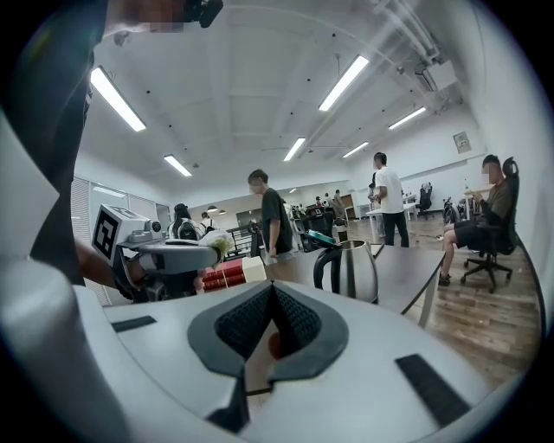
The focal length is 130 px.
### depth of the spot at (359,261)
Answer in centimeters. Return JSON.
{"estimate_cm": 32.1}

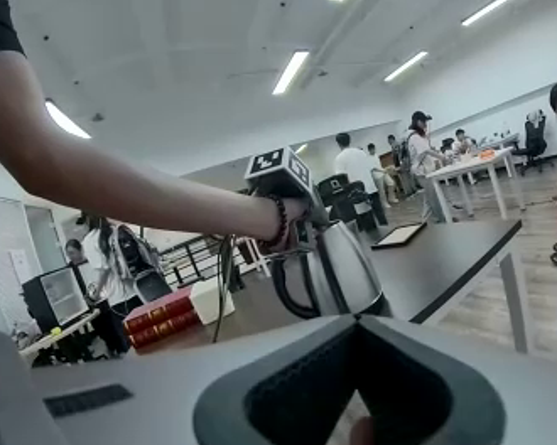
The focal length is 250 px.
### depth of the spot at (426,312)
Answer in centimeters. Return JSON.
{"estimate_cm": 41.6}

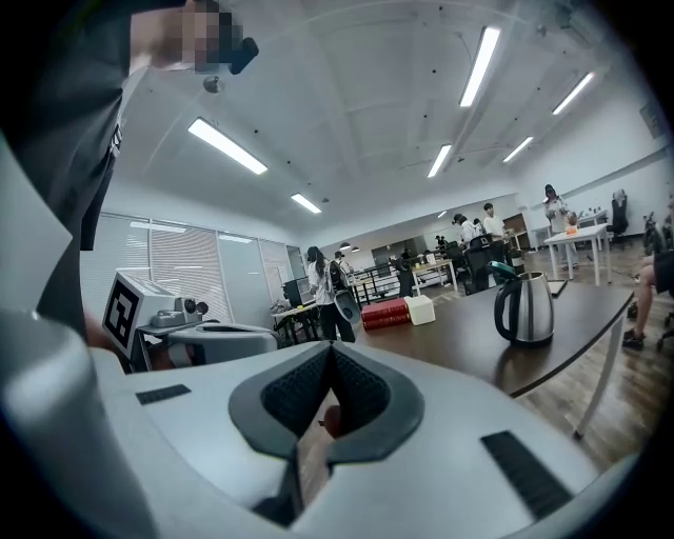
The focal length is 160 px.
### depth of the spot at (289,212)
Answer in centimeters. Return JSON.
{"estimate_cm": 486.4}

